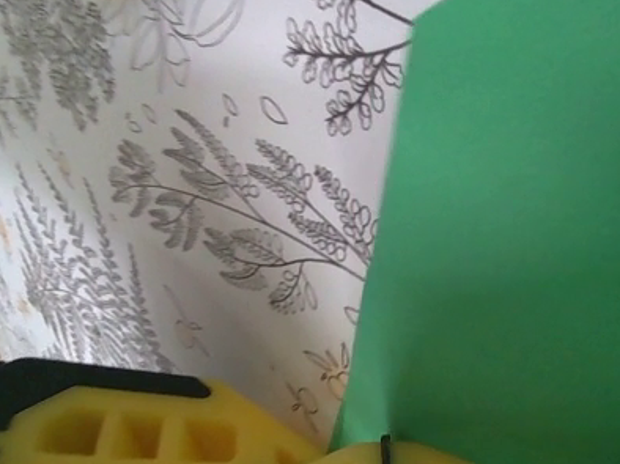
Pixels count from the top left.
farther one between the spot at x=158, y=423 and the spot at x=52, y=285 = spot at x=52, y=285
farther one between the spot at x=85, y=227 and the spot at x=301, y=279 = spot at x=85, y=227
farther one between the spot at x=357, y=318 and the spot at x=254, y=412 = spot at x=254, y=412
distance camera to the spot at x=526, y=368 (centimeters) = 6.7
